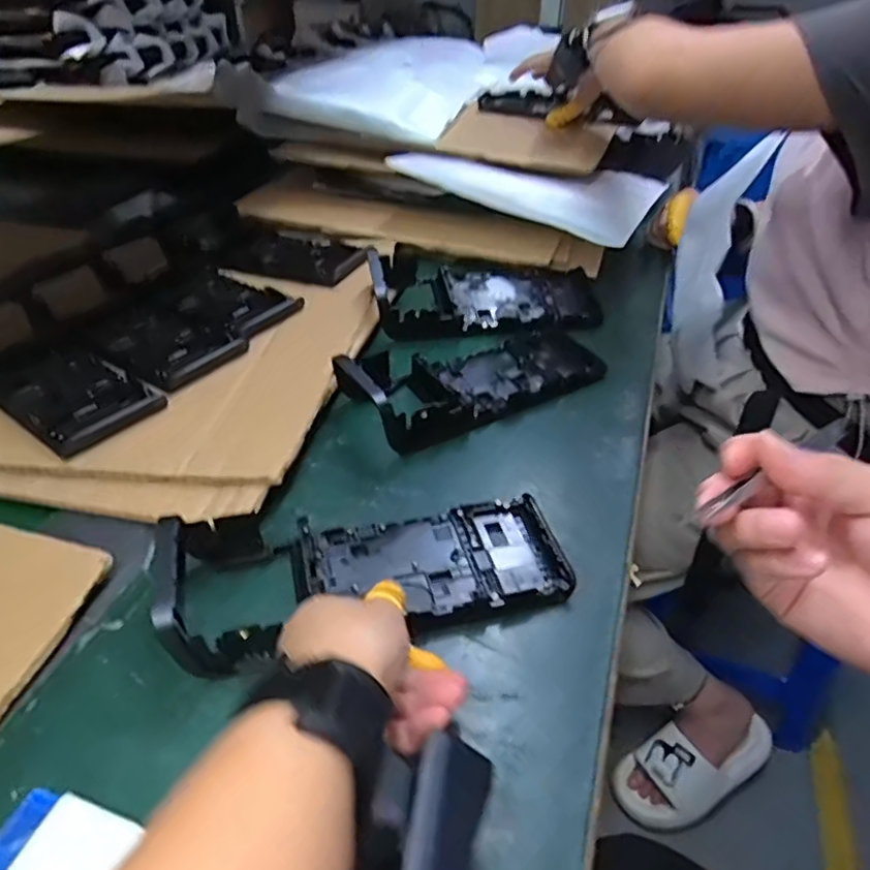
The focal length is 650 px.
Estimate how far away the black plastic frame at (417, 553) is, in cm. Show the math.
Edge pixels: (149, 610), (576, 579)
Real size ≈ 24.0 cm
Size in the image = √((576 - 149)² + (610 - 579)²) = 428 px
Depth = focal length · real size / size in the image = 650 · 24.0 / 428 = 36.4 cm
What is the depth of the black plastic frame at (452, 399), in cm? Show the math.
Edge pixels: (346, 396), (606, 365)
Real size ≈ 20.1 cm
Size in the image = √((606 - 346)² + (396 - 365)²) = 262 px
Depth = focal length · real size / size in the image = 650 · 20.1 / 262 = 49.9 cm
